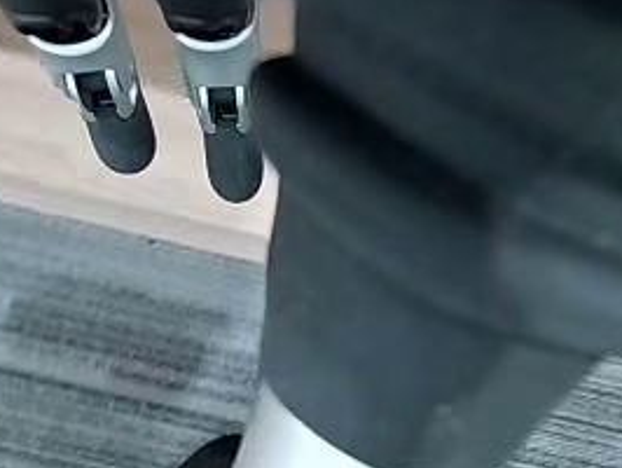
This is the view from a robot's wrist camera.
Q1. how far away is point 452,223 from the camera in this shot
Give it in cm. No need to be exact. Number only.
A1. 6

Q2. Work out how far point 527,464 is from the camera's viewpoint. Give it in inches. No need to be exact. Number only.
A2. 24

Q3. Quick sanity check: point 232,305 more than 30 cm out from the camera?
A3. yes

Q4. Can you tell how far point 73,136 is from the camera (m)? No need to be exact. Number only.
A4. 0.62

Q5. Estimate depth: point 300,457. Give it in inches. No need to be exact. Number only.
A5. 3

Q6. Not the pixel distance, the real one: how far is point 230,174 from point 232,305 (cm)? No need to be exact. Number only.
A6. 47

